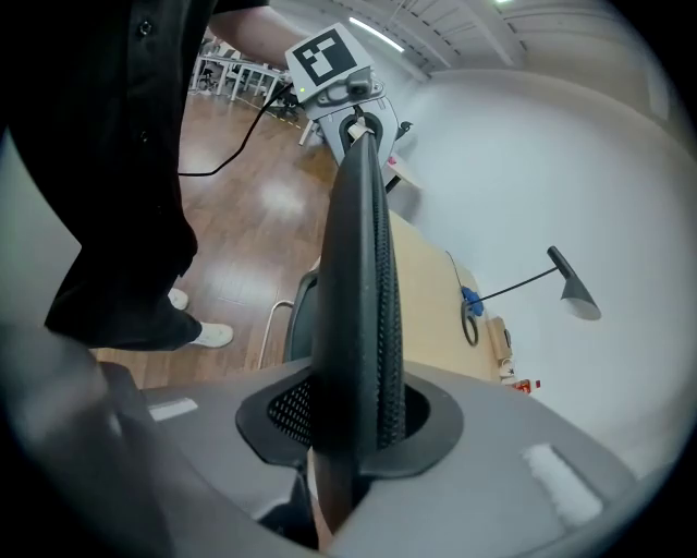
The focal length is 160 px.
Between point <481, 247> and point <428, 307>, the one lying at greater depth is point <481, 247>.
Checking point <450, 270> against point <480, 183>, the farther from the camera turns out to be point <480, 183>.
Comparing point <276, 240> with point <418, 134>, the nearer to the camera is point <276, 240>.
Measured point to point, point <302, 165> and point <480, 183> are 200cm apart.
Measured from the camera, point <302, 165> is 184cm away.
